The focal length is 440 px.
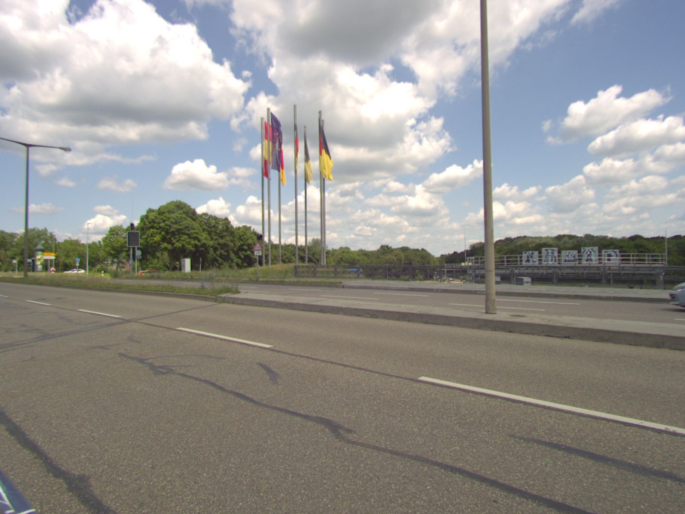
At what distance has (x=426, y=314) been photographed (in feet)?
30.4

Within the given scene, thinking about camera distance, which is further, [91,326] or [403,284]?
[403,284]

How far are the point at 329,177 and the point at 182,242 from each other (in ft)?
93.1

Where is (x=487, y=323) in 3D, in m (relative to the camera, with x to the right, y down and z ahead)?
(2.73, 1.20, 8.31)

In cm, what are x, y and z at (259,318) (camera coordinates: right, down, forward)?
(-192, 138, 1024)

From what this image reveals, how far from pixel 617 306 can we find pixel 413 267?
15623 millimetres

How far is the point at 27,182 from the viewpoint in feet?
106

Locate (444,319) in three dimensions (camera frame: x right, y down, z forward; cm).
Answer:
(206, 124, 899)

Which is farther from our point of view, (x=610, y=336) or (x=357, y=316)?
(x=357, y=316)

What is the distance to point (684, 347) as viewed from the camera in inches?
246

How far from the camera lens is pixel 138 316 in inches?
439

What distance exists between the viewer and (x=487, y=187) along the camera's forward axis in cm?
907

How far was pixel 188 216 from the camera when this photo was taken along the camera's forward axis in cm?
7542

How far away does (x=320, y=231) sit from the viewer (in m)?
53.9

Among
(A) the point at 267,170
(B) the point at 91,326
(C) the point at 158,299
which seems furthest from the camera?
(A) the point at 267,170

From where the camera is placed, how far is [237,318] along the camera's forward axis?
10.2m

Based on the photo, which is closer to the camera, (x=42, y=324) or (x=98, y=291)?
(x=42, y=324)

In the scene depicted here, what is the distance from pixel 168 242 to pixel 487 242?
75.2m

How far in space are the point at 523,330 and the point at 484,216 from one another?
2.44 m

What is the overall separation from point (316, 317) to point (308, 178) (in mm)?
49636

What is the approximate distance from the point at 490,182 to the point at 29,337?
9399mm

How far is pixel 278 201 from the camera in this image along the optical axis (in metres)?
59.2

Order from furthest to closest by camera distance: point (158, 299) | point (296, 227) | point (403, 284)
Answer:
point (296, 227), point (403, 284), point (158, 299)
